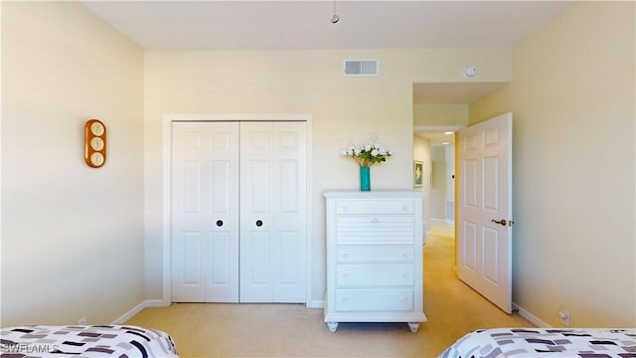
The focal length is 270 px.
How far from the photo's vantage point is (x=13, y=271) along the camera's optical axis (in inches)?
66.0

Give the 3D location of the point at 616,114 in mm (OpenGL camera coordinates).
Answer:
(1988, 427, -1788)

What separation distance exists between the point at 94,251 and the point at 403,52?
3.42 metres

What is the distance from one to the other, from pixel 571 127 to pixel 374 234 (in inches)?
69.5

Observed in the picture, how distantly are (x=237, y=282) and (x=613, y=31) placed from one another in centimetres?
373

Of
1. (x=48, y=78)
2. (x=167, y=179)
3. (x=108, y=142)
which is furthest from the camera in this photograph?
(x=167, y=179)

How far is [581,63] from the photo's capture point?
80.0 inches

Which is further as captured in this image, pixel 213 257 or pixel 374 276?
pixel 213 257

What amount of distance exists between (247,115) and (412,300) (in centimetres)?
239

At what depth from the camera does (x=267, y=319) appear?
102 inches

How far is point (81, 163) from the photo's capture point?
2133 mm

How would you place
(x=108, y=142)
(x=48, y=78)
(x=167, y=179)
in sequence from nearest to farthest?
(x=48, y=78)
(x=108, y=142)
(x=167, y=179)

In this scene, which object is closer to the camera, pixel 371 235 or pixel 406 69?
pixel 371 235

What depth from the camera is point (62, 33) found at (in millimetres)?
1976

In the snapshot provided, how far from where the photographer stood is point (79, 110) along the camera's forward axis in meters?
2.10

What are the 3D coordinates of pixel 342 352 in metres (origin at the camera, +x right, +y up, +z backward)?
(0.19, -1.35, -2.09)

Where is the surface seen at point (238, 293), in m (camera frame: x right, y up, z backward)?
(-0.85, -1.24, -2.90)

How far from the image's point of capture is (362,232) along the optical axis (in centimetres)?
235

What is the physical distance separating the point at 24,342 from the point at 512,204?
142 inches

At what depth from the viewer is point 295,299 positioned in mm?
2883

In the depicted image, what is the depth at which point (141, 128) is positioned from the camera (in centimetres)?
284

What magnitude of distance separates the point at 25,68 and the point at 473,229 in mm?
4196

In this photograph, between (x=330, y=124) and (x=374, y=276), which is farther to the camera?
(x=330, y=124)
